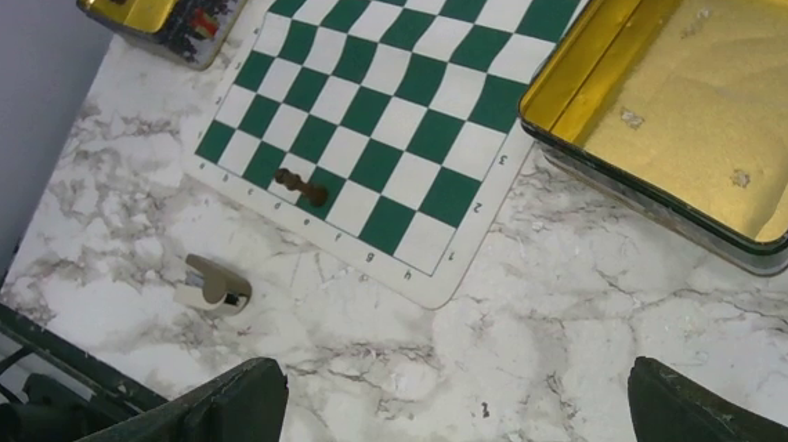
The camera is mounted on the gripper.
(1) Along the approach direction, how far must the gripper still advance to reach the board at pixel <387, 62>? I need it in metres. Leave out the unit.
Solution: 0.368
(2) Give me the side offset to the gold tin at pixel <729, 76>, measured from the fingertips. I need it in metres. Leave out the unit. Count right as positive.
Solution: 0.157
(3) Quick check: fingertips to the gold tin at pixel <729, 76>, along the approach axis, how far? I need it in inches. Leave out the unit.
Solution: 9.7
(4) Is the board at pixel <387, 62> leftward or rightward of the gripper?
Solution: left
